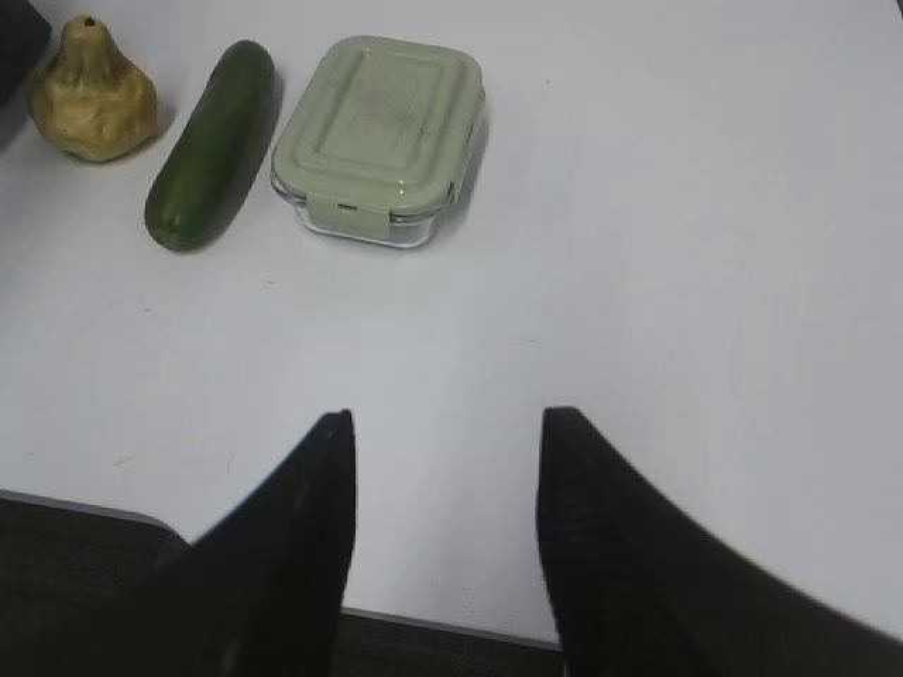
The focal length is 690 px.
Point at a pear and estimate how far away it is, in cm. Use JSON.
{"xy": [92, 99], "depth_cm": 41.5}
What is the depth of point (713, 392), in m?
0.38
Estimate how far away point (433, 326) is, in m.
0.40
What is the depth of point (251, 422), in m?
0.36
